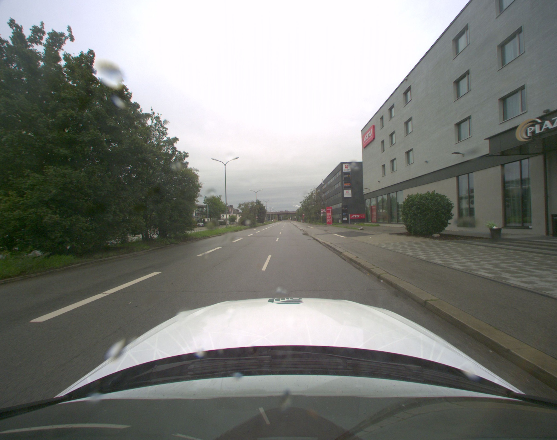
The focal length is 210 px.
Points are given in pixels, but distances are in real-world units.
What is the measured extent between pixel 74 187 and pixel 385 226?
25760mm

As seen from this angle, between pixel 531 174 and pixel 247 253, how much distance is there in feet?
49.6

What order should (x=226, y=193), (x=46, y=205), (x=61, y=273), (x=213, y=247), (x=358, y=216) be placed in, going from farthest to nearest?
(x=358, y=216) → (x=226, y=193) → (x=213, y=247) → (x=46, y=205) → (x=61, y=273)

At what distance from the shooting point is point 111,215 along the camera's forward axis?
336 inches

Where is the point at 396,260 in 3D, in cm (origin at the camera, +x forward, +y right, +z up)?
(662, 363, -132)

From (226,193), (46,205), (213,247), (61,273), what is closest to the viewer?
(61,273)

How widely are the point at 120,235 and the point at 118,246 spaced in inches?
71.2

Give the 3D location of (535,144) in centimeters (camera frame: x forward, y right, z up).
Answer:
(891, 1081, 314)

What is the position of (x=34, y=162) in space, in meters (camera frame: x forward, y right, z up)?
(6.68, -7.96, 1.76)

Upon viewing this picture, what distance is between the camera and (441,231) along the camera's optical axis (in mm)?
14558

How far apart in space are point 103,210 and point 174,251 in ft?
11.1

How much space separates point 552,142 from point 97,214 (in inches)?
816

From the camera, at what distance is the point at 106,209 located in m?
8.39

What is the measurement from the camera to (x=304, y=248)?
10819 millimetres

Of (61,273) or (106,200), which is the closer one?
(61,273)

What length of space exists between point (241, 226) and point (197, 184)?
64.7 ft

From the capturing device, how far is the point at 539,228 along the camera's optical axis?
34.6ft

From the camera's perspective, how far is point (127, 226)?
9.49 meters

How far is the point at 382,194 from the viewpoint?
27.6m

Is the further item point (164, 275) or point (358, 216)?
point (358, 216)

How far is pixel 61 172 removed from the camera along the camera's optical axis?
261 inches

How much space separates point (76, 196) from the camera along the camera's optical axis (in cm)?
760
